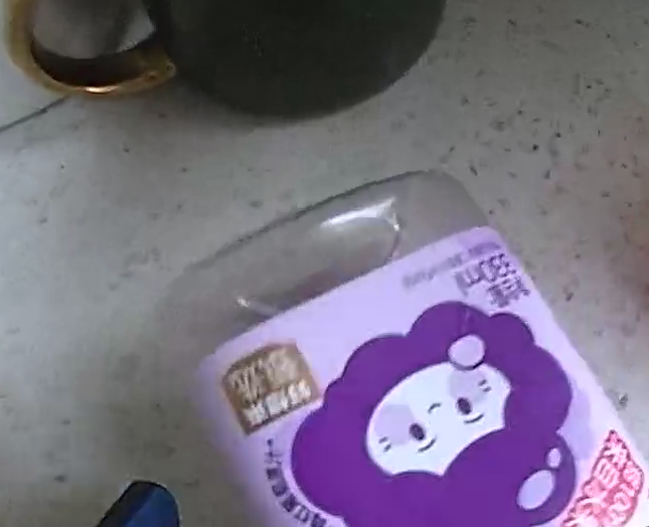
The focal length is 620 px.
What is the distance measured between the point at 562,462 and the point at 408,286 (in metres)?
0.03

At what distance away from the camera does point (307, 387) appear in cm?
7.6

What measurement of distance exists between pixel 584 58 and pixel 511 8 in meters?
0.03

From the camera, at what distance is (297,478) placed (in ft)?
0.24

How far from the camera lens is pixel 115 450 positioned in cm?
12.7

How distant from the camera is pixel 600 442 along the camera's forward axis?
7.2cm

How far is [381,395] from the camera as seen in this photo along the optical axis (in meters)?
0.07

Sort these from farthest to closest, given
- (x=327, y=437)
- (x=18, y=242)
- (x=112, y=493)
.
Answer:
(x=18, y=242) > (x=112, y=493) > (x=327, y=437)

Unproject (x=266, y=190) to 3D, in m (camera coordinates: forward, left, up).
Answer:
(0.144, 0.014, 0.017)

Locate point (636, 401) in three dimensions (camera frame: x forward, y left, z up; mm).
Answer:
(117, -66, -29)

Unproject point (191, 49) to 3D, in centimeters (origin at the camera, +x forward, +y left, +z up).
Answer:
(13.5, 3.2, 4.9)

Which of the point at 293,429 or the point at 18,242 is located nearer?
the point at 293,429

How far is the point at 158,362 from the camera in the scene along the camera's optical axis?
0.435ft

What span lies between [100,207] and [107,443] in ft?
0.19

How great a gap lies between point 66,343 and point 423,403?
0.10 metres

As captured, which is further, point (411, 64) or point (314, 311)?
point (411, 64)

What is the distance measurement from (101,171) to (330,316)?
100 millimetres

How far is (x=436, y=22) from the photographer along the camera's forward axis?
14.6 centimetres

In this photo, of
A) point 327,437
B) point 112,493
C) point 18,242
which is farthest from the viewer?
point 18,242

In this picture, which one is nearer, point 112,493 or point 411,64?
point 112,493

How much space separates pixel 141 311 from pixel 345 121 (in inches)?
2.60

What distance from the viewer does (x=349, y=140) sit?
0.15 metres

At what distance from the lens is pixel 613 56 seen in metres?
0.15
